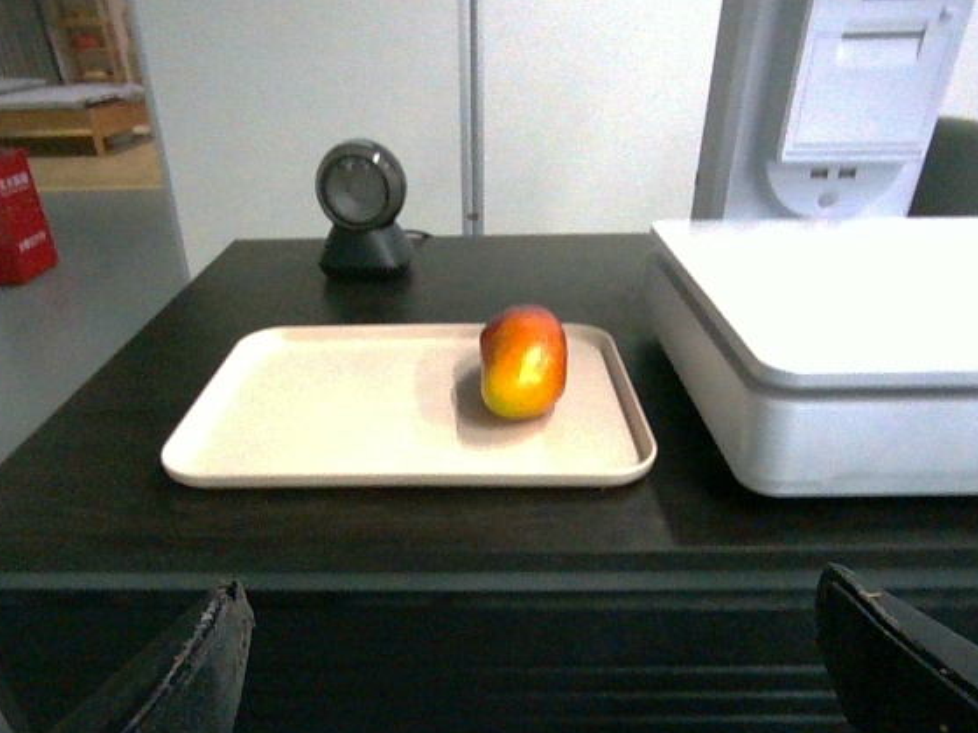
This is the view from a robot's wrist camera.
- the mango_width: 57 millimetres.
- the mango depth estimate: 450 millimetres.
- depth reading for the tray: 477 millimetres.
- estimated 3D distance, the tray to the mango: 140 millimetres.
